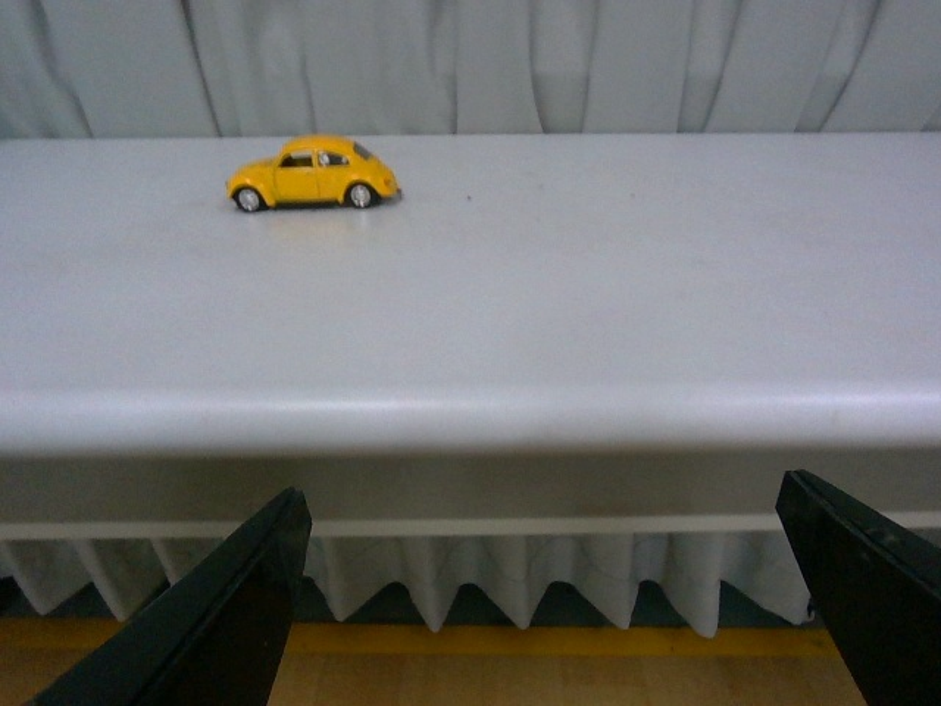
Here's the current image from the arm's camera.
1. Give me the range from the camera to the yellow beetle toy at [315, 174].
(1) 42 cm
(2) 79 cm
(1) 42 cm
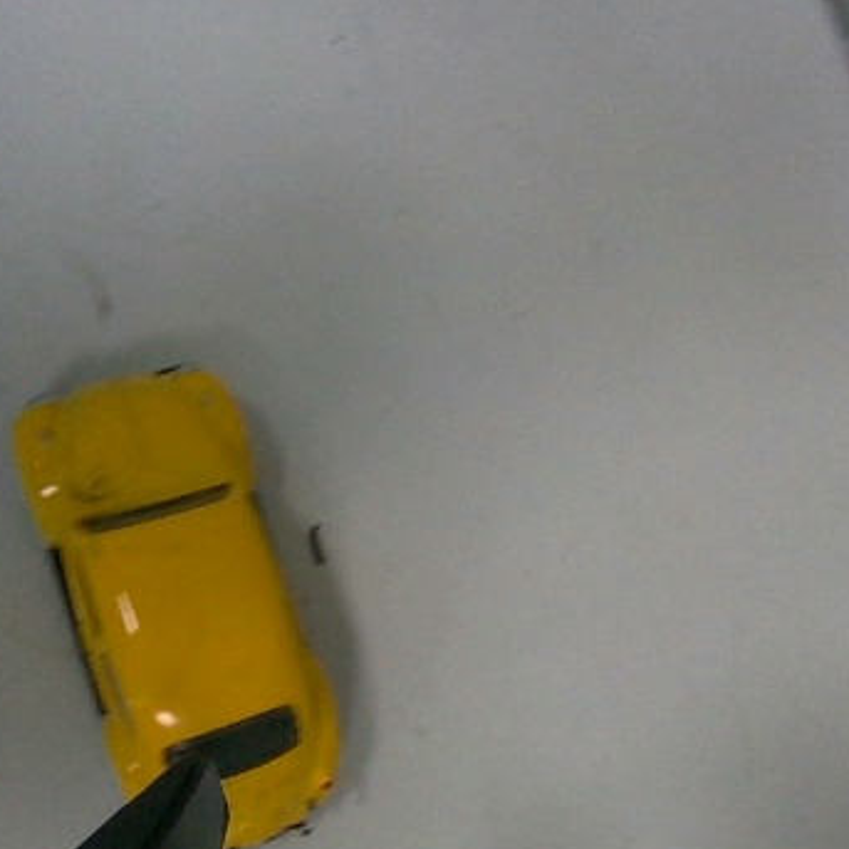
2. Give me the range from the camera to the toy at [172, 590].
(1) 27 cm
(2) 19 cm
(2) 19 cm
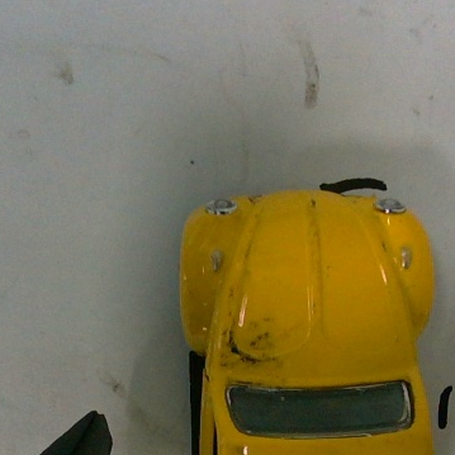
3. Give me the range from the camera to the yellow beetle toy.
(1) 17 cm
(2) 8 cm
(2) 8 cm
